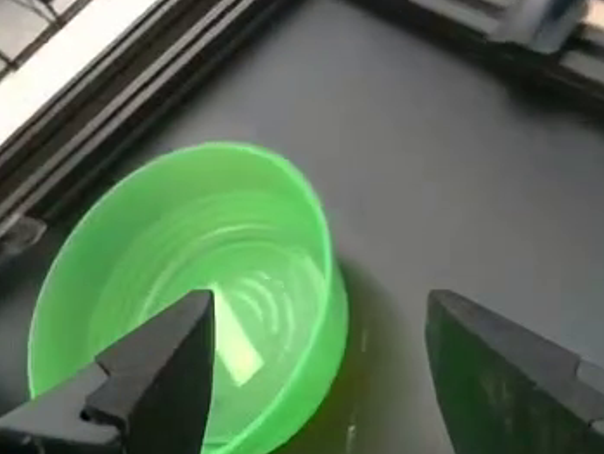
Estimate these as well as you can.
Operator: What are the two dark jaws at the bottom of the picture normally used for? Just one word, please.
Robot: Gripping
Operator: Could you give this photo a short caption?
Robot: A robot gripper reaches towards a round plastic bowl on a dark surface.
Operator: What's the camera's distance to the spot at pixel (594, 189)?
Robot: 19.3 cm.
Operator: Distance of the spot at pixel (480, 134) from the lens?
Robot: 22.3 cm.
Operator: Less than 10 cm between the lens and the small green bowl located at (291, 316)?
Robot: Nope.
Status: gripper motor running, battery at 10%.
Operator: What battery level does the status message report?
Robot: The battery is at 10%.
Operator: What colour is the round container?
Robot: Bright green
